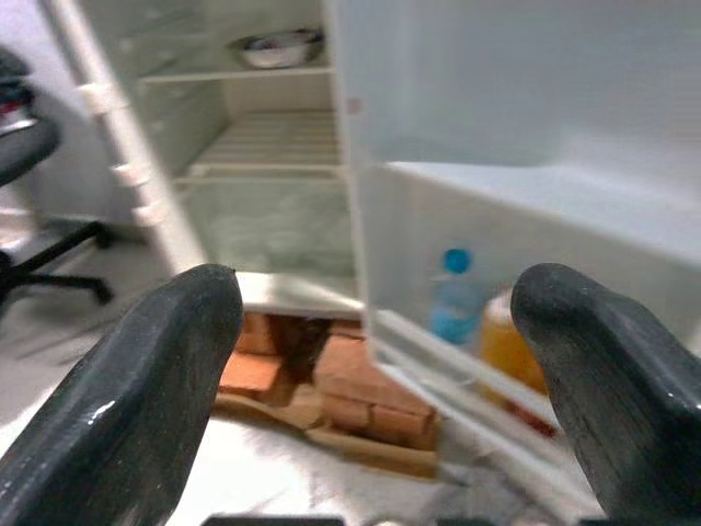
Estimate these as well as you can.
What's the range from the camera to the surface at <103, 66>?
Depth: 65.8 cm.
depth from camera for the surface at <466, 454>
83.2 cm or so.
Which one is closer up, the surface at <318, 277> or the surface at <466, 335>?
The surface at <466, 335> is in front.
If you measured straight from the surface at <326, 442> to the surface at <134, 342> with a ruler, what would you get?
It comes to 84.7 cm.
Depth check: which is nearer the camera, the surface at <134, 342> or the surface at <326, 442>?
The surface at <134, 342>, by the look of it.
Find the distance between the surface at <610, 475> and the camera.
I'd estimate 7.2 cm.
